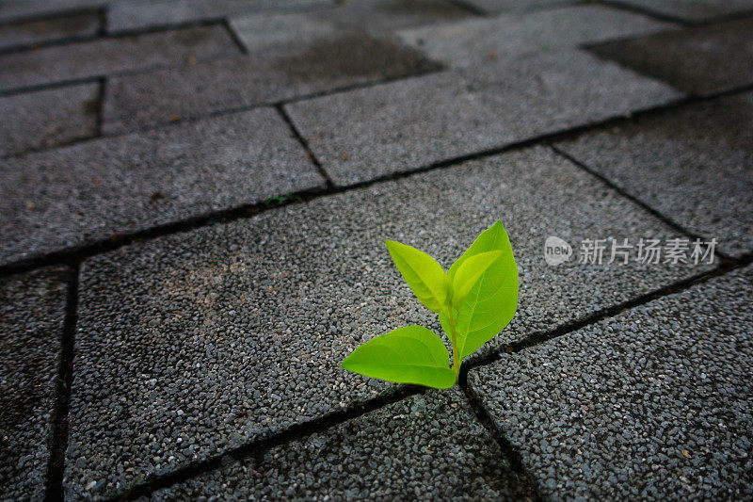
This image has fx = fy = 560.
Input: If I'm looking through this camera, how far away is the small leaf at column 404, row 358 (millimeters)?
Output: 151
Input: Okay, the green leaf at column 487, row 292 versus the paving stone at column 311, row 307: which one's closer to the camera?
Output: green leaf
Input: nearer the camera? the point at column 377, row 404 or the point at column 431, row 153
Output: point at column 377, row 404
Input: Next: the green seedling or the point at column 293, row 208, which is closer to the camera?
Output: green seedling
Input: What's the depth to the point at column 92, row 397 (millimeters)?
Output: 171
